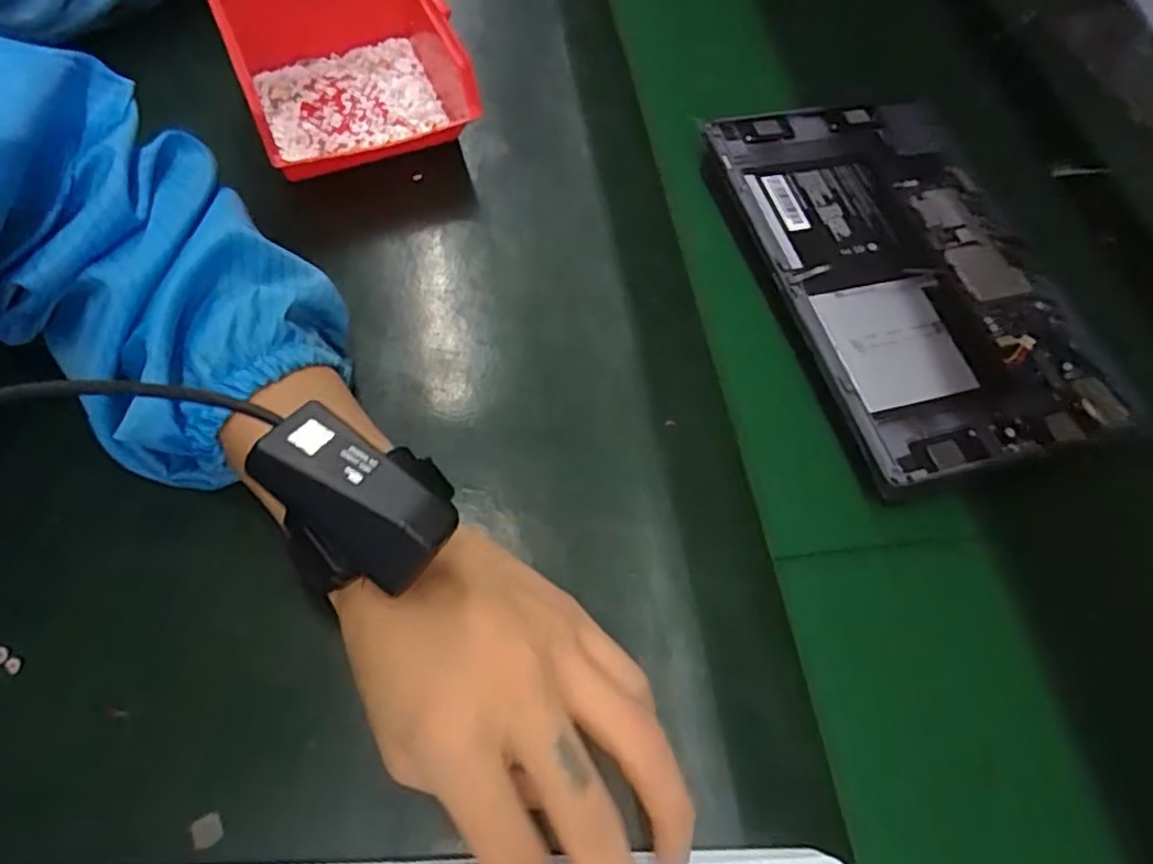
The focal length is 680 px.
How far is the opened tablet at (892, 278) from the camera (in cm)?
41.2
